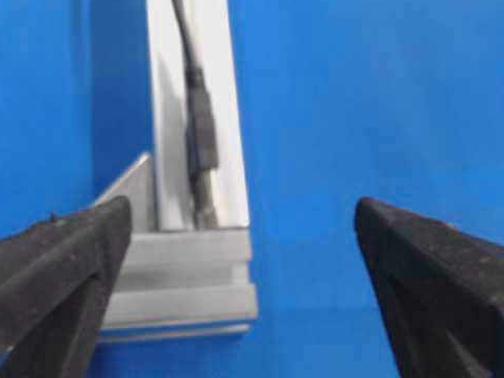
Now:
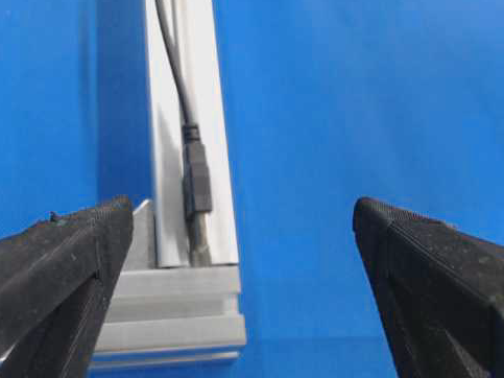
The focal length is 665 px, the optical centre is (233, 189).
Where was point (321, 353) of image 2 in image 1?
[340, 324]
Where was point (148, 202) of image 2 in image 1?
[147, 157]
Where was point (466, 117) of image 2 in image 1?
[499, 61]
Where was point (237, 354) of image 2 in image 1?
[247, 327]
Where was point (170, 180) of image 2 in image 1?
[172, 130]
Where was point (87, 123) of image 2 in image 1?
[77, 67]
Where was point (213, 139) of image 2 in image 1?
[220, 85]
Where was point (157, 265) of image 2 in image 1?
[157, 228]
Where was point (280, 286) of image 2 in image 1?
[294, 250]
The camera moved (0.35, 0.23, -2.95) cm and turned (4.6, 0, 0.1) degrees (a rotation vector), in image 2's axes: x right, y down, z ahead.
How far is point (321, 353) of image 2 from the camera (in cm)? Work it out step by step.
In image 1: (340, 324)
Lens distortion: small
Without the rotation = (340, 324) rotated by (-4.6, 0, -0.1) degrees = (342, 380)
Disparity in y = 380 - 353 = 27 px
Pixels from centre = 380 - 189 = 191 px
Depth = (focal length * move down - pixels from centre * move ahead) / disparity = (665 * 0.23 - 191 * (-2.95)) / 27 = (152.95 - (-563.45)) / 27 = 716.4 / 27 = 26.5 cm
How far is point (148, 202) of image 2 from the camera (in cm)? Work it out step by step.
In image 1: (147, 157)
Lens distortion: small
Without the rotation = (147, 157) rotated by (-4.6, 0, -0.1) degrees = (147, 211)
Disparity in y = 211 - 202 = 9 px, too small to triangulate
Estimated depth: about 26.2 cm
